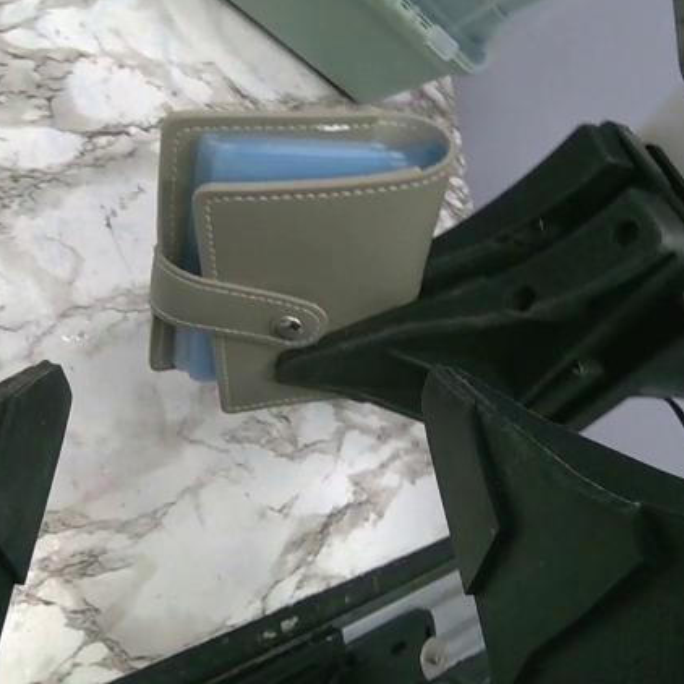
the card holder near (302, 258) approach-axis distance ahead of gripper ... 4.3 cm
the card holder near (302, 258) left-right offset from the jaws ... 1.5 cm right
